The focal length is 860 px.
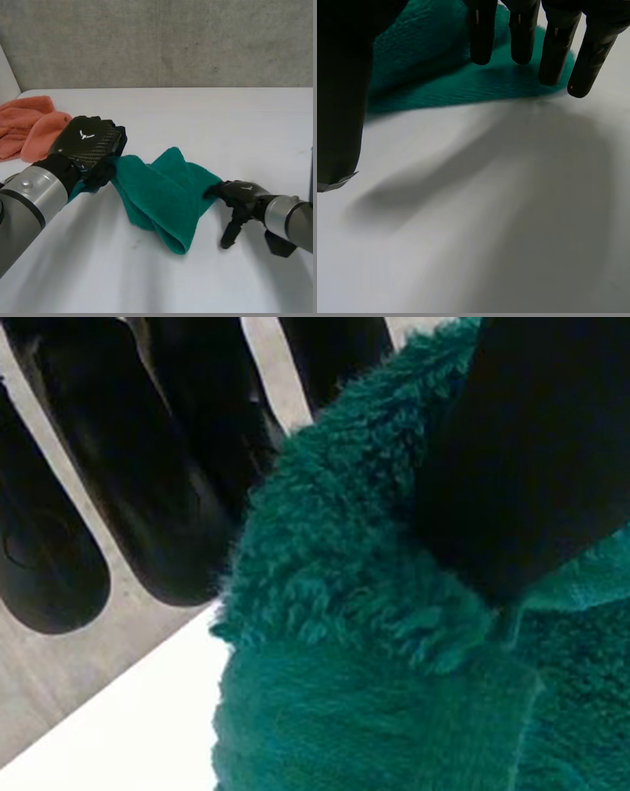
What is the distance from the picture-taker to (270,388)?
84.7cm

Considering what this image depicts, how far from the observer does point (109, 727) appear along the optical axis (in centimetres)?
63.0

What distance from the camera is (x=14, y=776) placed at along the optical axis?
2.102 feet

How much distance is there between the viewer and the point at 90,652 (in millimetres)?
728

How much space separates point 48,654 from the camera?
2.315ft
